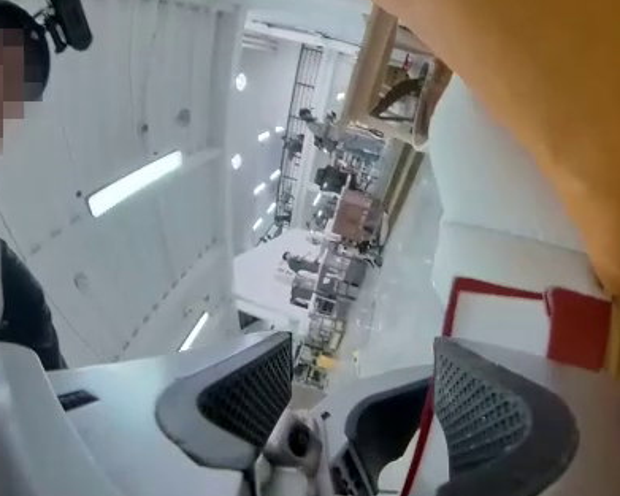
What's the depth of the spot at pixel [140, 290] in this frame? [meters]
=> 3.02 m
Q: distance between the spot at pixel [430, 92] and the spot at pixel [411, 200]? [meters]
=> 1.76 m
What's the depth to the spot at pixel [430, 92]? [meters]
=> 0.69 m
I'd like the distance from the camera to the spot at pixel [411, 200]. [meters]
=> 2.33 m
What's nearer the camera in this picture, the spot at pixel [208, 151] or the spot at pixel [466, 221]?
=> the spot at pixel [466, 221]
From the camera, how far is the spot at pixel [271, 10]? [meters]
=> 2.03 m
